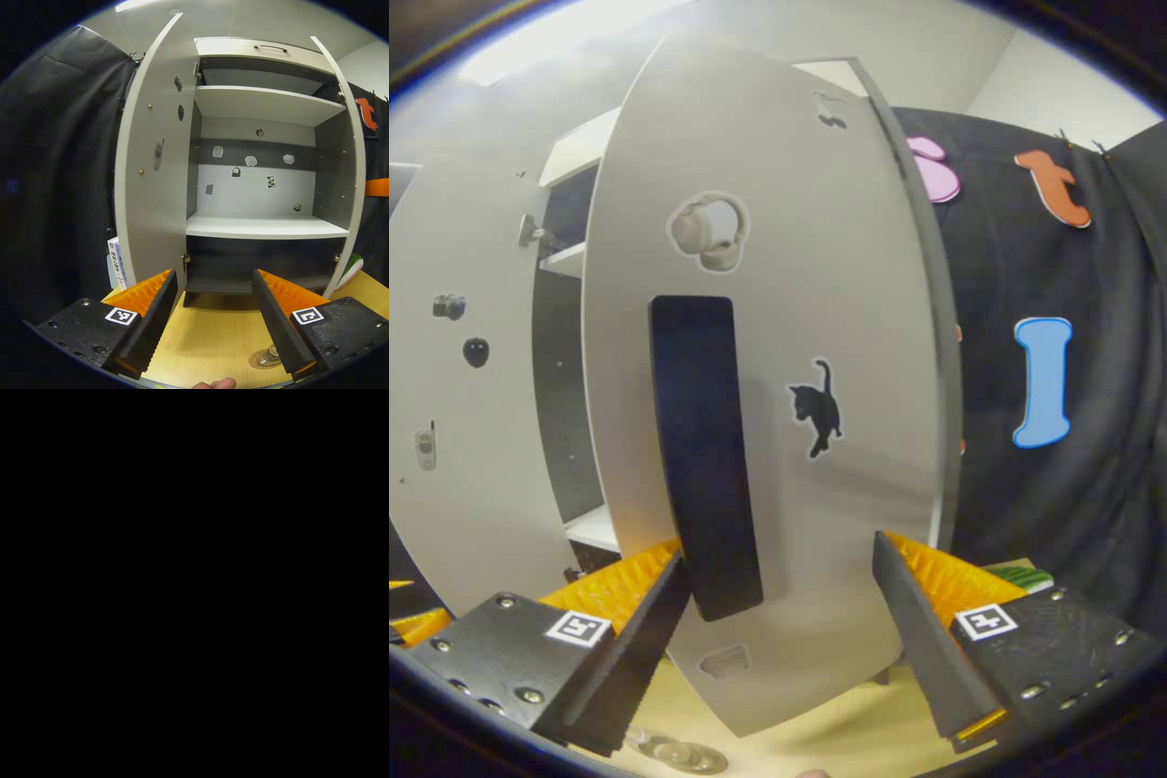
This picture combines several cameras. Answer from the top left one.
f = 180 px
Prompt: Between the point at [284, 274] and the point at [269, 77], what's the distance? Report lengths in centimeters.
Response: Roughly 81cm.

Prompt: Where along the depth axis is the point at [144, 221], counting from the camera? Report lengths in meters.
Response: Roughly 0.21m.

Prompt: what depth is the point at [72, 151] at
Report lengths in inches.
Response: Roughly 21in.

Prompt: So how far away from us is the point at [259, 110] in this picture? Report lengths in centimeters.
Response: Roughly 52cm.

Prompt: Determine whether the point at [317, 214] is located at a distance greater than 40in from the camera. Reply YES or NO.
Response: NO.

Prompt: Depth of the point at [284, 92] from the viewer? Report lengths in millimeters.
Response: Roughly 374mm.

